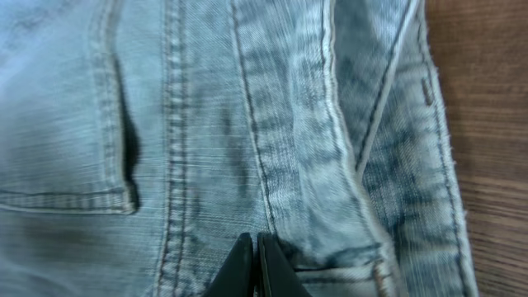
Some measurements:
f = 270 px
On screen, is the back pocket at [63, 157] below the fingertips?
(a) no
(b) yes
a
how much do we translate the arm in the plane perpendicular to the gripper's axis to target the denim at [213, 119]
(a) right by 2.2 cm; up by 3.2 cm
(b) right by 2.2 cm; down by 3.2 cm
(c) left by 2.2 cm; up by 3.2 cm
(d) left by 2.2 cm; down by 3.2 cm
c
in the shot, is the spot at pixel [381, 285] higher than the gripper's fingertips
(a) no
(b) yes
a
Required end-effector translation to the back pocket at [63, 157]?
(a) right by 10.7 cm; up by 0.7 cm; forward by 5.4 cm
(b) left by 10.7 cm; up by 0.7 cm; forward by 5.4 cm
b
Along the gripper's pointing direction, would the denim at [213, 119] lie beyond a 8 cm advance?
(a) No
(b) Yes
a
